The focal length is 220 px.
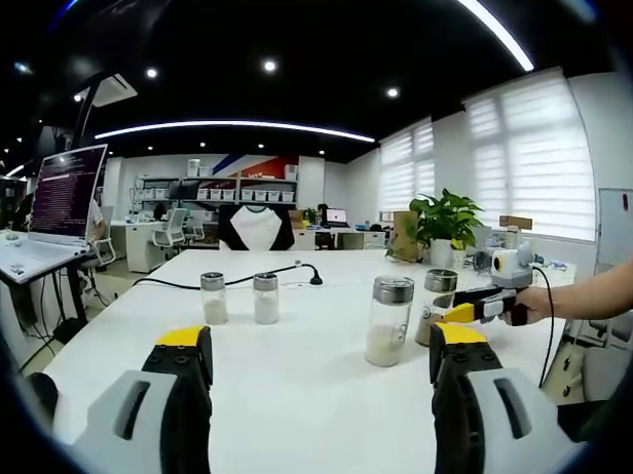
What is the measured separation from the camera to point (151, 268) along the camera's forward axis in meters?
2.588

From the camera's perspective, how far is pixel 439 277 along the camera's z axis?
27.3 cm

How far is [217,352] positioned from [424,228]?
945mm

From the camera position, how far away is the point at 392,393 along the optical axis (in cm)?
19.2

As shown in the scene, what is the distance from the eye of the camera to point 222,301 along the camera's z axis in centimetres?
34.2

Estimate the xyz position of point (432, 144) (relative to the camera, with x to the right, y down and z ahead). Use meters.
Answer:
(1.778, -1.434, 2.767)

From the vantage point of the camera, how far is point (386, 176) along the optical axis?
3996mm

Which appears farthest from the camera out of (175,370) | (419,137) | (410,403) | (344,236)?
(344,236)

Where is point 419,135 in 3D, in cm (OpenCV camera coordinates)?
(171.1, -168.4, 301.6)

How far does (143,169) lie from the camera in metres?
4.225

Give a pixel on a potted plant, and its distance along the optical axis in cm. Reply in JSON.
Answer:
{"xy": [446, 221], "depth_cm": 80.6}

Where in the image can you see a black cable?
[317, 279]

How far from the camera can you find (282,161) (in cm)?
529.7

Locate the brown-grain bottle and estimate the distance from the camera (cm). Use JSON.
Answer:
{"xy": [439, 303], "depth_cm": 26.9}

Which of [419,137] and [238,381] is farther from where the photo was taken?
[419,137]

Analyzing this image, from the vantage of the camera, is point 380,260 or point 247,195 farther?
point 247,195

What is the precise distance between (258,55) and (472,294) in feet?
10.030

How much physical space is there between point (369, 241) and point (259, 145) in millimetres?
3643

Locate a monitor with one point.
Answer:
(69, 195)

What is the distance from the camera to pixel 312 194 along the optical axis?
5.337 meters

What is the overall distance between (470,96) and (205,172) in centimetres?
553.9
